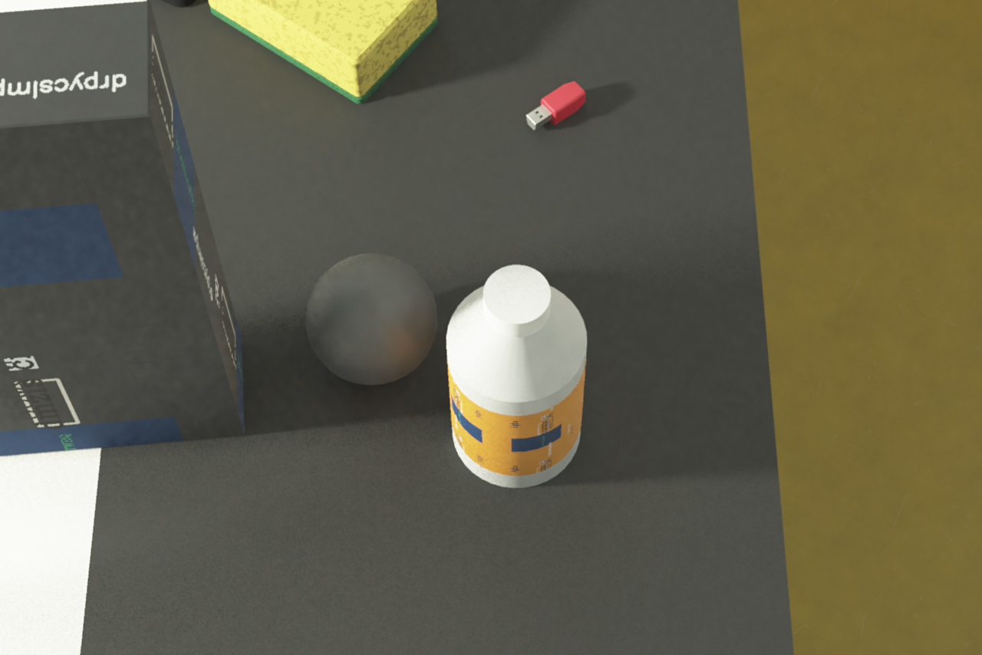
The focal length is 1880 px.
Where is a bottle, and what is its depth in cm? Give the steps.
Position in the image: (516, 378)
Endpoints: (449, 376), (584, 376)
Size in the image = 584 - 449 = 135 px
True size ~ 6.3 cm
Depth = focal length * true size / size in the image = 1880 * 6.3 / 135 = 87.7 cm
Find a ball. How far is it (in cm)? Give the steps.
Position in the image: (371, 319)
Endpoints: (305, 319), (436, 319)
Size in the image = 436 - 305 = 131 px
True size ~ 6.5 cm
Depth = focal length * true size / size in the image = 1880 * 6.5 / 131 = 93.3 cm
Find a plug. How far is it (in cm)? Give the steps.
Position in the image: (557, 105)
Endpoints: (529, 124), (582, 89)
Size in the image = sqrt((582 - 529)**2 + (124 - 89)**2) = 64 px
True size ~ 3.6 cm
Depth = focal length * true size / size in the image = 1880 * 3.6 / 64 = 105.8 cm
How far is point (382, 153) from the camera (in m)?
1.040
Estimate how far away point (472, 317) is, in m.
0.859
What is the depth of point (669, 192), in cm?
102.6
